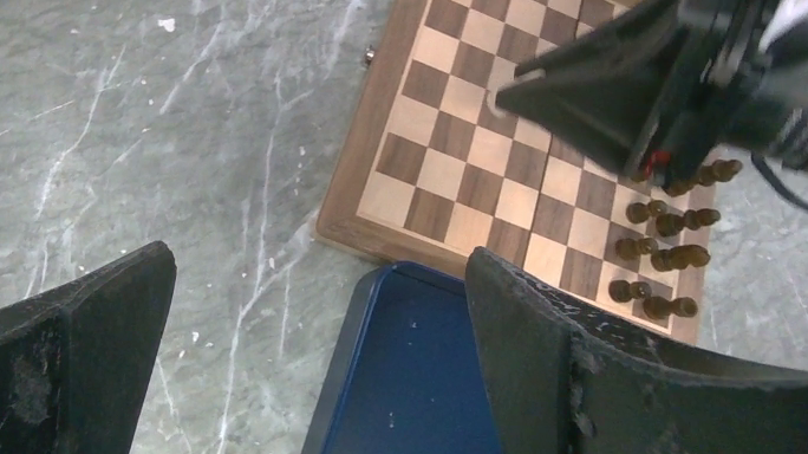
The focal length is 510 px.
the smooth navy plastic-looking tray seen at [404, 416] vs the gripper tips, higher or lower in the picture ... lower
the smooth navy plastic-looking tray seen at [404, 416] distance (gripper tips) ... 23.3 centimetres
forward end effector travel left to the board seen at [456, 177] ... 15.4 centimetres
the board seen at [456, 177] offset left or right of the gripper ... right 8.7 centimetres
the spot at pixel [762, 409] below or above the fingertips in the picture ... below
